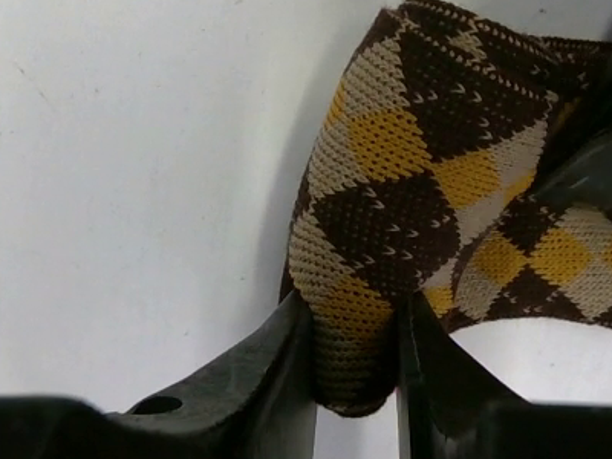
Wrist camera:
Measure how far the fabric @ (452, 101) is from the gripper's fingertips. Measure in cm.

My estimate: 5.5 centimeters.

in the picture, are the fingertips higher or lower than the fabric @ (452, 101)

The fingertips are lower in the picture.

